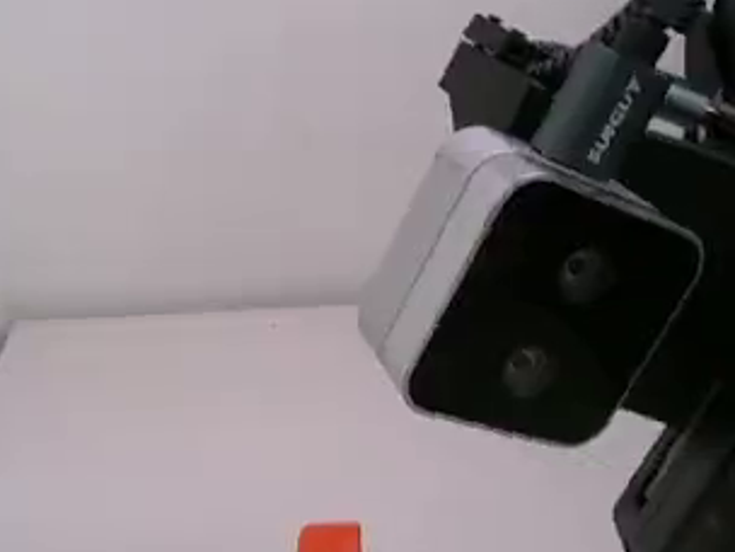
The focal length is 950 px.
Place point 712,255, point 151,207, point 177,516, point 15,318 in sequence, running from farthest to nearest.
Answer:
point 151,207 → point 15,318 → point 177,516 → point 712,255

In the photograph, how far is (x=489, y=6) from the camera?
35.37 inches

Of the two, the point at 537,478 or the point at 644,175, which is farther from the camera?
the point at 537,478

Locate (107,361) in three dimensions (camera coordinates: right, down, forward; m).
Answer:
(-0.214, 0.070, 0.774)

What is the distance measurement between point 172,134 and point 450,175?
2.699 ft

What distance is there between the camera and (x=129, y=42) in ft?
2.881

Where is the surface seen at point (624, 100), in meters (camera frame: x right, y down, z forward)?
(0.038, -0.026, 0.140)

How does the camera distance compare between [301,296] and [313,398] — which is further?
[301,296]

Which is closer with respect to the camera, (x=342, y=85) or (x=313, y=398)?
(x=313, y=398)

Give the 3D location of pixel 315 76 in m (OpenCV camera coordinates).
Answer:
(-0.052, -0.195, 0.916)

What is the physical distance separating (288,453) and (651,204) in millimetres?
538

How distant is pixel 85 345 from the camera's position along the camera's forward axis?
0.798 m

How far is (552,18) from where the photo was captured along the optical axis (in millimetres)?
911

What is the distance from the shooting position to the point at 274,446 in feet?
2.210

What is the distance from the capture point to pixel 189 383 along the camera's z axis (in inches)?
29.27

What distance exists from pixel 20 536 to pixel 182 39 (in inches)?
19.02

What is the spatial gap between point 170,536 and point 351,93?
1.605 feet

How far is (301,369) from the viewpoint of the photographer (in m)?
0.759

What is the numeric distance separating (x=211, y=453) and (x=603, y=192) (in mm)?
568

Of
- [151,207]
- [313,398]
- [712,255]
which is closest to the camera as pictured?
[712,255]

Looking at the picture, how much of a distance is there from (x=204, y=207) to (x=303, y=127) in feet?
0.438

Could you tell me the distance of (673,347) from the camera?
6.64 inches

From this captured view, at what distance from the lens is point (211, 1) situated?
86.8cm
